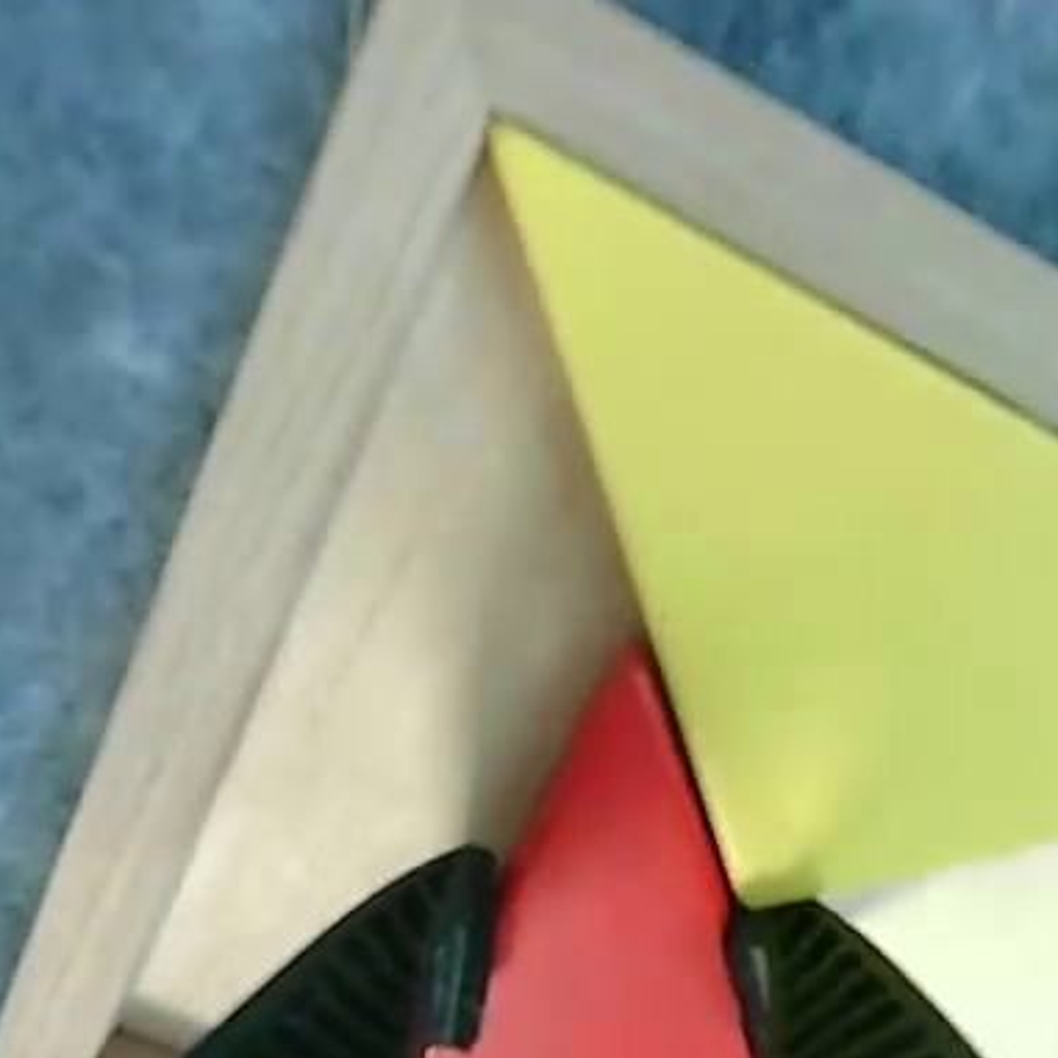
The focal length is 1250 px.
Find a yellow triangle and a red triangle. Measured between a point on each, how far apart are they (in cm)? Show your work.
Yellow triangle: at (945, 645), depth ≈ 10.1 cm
Red triangle: at (612, 942), depth ≈ 11.5 cm
Difference across the image ≈ 3.8 cm
Depth difference = 11.5 - 10.1 = 1.4 cm
Straight-line distance = √(difference across the image² + depth difference²) = √(3.8² + 1.4²) = 4.0 cm
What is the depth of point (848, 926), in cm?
10.8
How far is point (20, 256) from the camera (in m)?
0.093
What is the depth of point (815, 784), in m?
0.108
